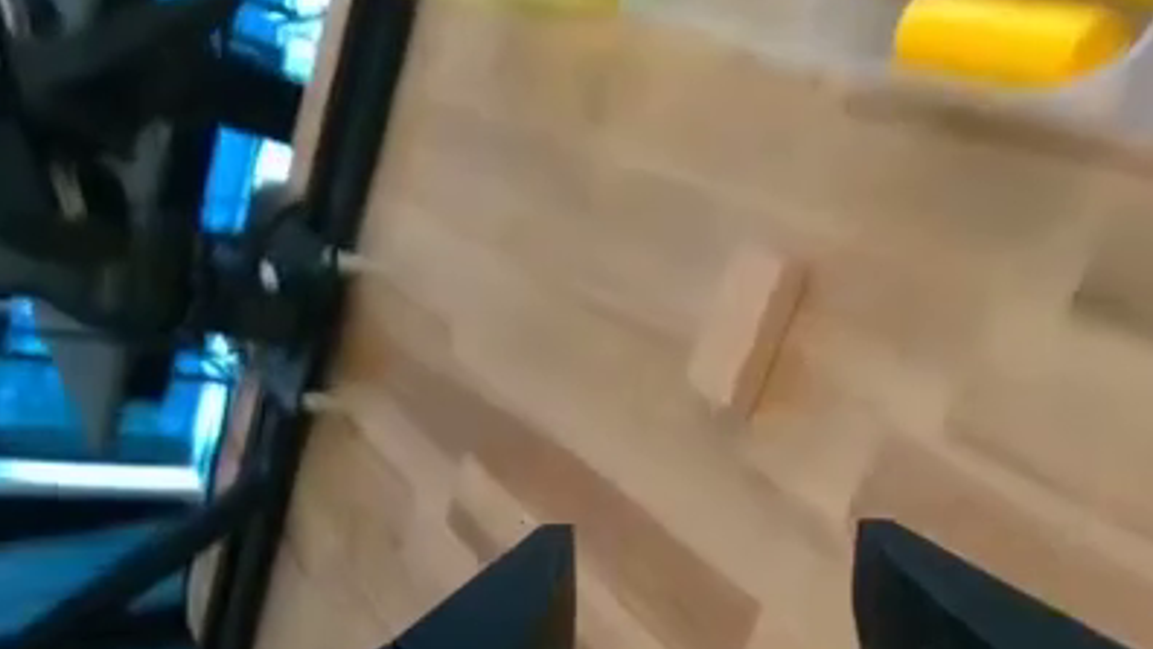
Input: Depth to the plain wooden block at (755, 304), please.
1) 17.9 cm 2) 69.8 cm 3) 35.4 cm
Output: 3
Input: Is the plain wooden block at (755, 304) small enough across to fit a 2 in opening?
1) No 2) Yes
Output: 2
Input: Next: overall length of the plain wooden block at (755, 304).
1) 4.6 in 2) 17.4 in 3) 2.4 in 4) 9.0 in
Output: 3
